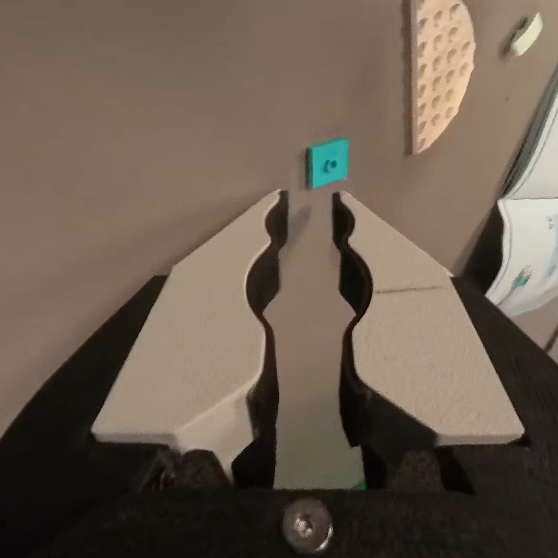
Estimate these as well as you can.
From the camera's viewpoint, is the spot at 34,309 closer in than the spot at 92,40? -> no
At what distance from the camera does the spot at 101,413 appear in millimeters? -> 72 millimetres
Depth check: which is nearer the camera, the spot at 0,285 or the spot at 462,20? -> the spot at 0,285
